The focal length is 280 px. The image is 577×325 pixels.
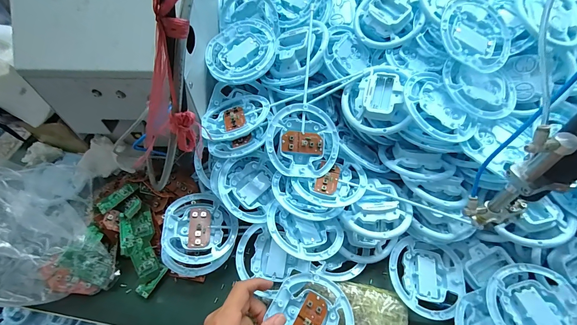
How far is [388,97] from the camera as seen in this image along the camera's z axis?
0.384 metres

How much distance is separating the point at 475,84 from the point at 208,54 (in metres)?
0.384

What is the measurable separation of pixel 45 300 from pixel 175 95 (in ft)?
1.219

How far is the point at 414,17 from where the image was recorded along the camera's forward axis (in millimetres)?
422

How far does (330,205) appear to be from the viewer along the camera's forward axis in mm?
363

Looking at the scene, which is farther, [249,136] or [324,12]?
[324,12]

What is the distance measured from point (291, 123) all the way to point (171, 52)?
7.88 inches

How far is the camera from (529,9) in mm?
386

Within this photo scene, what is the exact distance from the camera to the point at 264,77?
445mm

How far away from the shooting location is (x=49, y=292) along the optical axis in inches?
15.37

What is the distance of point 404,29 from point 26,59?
0.508 m

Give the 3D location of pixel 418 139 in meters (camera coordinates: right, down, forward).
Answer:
(0.174, -0.030, 0.379)

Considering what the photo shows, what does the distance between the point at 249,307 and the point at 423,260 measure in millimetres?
247

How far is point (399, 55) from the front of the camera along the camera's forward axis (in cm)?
42.2

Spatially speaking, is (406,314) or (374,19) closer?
(406,314)

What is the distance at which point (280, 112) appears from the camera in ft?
1.262

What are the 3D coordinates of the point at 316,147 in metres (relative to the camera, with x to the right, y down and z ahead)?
(0.039, -0.021, 0.399)

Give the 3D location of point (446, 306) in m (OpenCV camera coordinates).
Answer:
(0.206, 0.187, 0.368)

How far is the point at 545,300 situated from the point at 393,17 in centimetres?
41.8

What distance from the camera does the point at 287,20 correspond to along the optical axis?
464 mm
